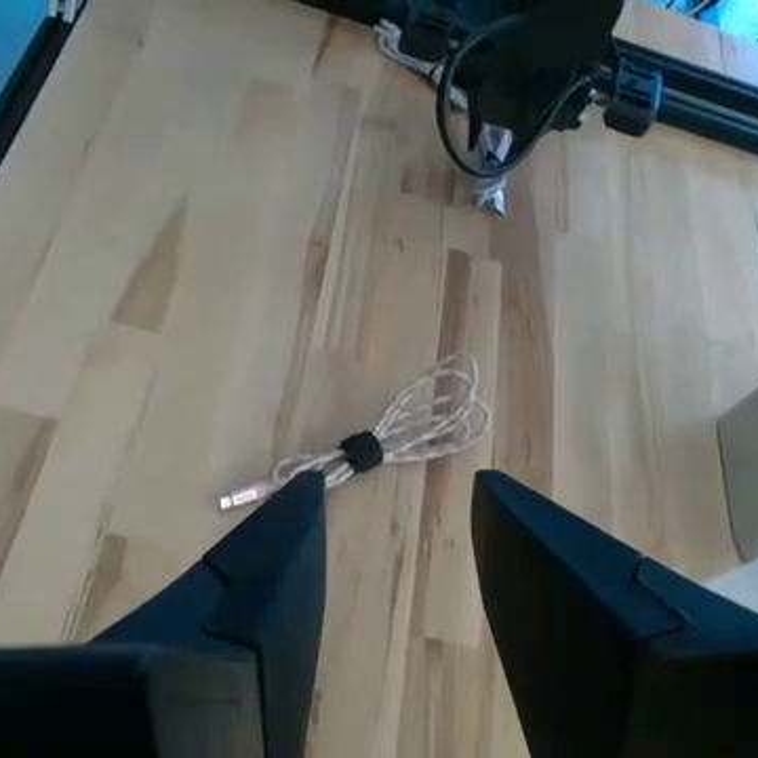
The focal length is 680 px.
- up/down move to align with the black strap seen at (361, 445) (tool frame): down 5.0 inches
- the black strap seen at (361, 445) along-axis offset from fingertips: 10.9 inches
